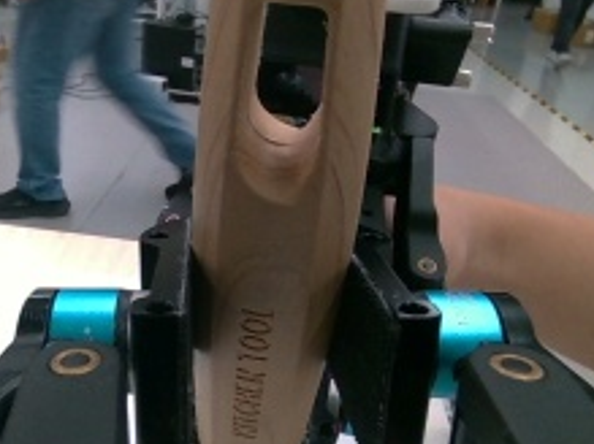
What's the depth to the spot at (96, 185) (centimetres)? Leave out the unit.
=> 211.1
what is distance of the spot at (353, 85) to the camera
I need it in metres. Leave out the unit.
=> 0.078
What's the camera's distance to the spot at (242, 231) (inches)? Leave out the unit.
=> 3.3
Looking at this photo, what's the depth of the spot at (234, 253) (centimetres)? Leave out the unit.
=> 8.4
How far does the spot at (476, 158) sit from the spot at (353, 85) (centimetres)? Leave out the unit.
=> 296.5
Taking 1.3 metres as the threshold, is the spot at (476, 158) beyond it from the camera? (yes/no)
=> Yes.
